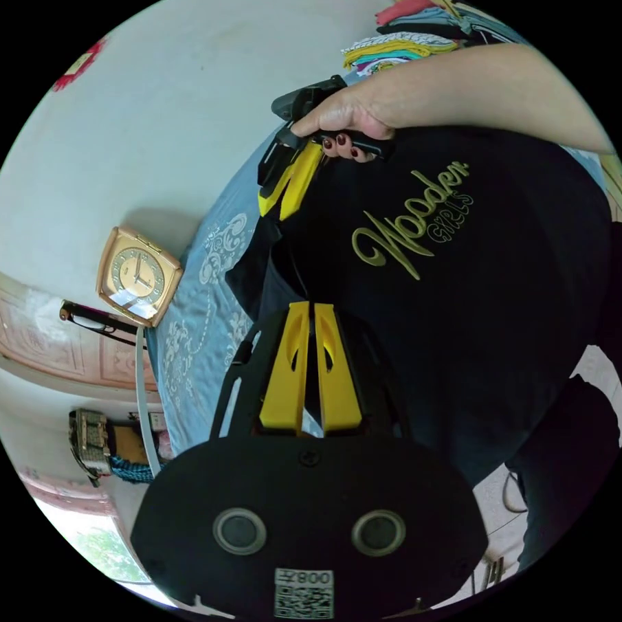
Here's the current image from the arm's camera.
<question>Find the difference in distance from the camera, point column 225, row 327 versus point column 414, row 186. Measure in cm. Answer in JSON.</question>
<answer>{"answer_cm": 24.0}</answer>
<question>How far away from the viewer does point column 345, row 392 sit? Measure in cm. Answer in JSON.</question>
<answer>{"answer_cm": 7.2}</answer>
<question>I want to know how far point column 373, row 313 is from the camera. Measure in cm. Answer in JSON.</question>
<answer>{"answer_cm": 25.5}</answer>
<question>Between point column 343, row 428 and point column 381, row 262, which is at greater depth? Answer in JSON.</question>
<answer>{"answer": "point column 381, row 262"}</answer>
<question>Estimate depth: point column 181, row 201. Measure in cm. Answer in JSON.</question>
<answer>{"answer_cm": 67.3}</answer>
